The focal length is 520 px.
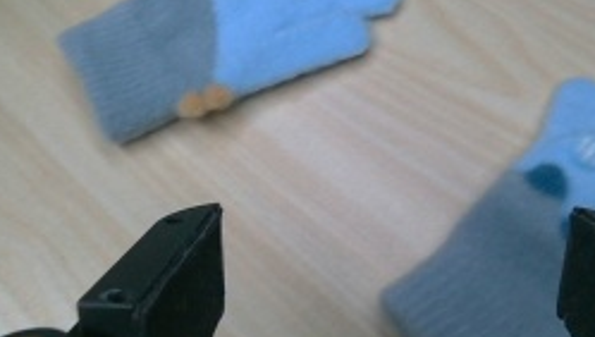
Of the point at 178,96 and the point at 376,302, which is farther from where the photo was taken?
the point at 178,96

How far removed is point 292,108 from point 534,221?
0.312 feet

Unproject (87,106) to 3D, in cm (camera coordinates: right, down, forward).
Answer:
(-8.1, -2.4, 21.0)

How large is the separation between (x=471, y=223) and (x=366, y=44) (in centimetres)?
8.4

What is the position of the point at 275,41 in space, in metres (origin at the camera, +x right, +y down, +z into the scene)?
(-0.008, -0.048, 0.202)

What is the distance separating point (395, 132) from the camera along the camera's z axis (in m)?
0.186

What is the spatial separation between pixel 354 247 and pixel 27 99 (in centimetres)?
14.4

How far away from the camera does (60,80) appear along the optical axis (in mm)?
219

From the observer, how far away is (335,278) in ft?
0.530

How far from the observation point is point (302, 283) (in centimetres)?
16.2

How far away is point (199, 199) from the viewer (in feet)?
0.600

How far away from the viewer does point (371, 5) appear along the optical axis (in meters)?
0.211

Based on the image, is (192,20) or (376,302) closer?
(376,302)

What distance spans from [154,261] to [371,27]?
16.3 cm

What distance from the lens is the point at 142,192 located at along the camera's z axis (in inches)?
7.37

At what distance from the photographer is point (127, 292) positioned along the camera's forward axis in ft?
0.220

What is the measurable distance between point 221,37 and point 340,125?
5.8 centimetres

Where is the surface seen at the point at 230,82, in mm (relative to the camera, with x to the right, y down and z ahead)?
(-24, -31, 192)

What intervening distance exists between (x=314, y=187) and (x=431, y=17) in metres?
0.090

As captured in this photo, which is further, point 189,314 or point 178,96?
point 178,96

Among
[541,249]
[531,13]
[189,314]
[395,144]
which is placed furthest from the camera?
[531,13]

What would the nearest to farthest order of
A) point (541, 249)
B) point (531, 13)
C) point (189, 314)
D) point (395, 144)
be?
point (189, 314) → point (541, 249) → point (395, 144) → point (531, 13)

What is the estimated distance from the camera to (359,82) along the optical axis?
20.0 centimetres
